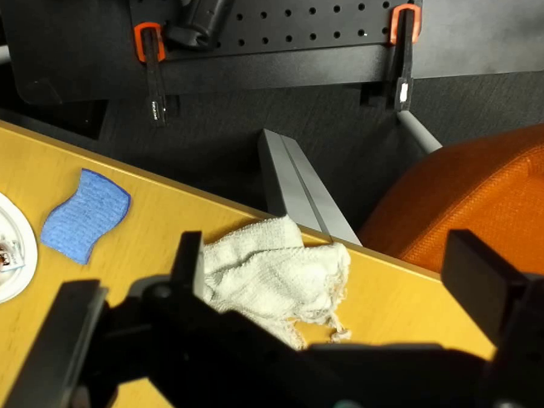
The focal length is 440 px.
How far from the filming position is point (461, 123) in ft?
4.27

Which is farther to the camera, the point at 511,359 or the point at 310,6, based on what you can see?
the point at 310,6

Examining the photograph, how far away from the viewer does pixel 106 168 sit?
20.34 inches

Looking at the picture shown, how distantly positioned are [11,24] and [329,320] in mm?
515

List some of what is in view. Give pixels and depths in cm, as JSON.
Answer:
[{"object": "white plate", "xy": [20, 225], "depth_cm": 52.9}, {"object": "black cart", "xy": [283, 69], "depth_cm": 49.0}, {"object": "crumpled white cloth", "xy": [277, 274], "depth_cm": 54.2}, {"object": "blue wavy sponge", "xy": [86, 216], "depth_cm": 52.3}]

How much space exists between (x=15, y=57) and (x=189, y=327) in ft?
1.62

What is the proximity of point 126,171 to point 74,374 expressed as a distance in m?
0.46

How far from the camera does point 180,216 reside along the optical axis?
0.54 meters

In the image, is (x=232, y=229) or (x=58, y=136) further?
(x=58, y=136)

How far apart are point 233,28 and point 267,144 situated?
1.906 feet

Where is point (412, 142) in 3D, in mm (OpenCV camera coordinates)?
(403, -178, 1304)

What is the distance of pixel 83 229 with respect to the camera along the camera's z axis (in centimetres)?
52.8

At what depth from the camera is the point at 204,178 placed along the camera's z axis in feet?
4.28

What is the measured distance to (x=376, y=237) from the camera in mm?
854

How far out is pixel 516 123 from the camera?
131.1 centimetres

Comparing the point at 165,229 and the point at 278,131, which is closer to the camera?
the point at 165,229

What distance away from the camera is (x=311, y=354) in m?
0.09

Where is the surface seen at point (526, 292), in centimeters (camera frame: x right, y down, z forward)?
(6.7, 2.3, 12.1)
